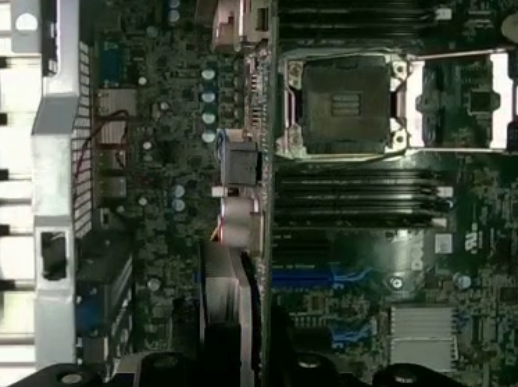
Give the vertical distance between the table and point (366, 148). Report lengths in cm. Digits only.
1.6
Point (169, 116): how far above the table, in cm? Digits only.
1.6
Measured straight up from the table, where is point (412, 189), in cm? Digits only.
1.7
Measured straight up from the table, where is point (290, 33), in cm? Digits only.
1.7
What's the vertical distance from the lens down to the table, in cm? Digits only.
38.3
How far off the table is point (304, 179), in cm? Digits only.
1.6
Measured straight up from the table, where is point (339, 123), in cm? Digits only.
1.7
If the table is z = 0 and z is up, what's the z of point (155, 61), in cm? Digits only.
1.6
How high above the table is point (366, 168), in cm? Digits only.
1.5
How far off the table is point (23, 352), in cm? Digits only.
0.0
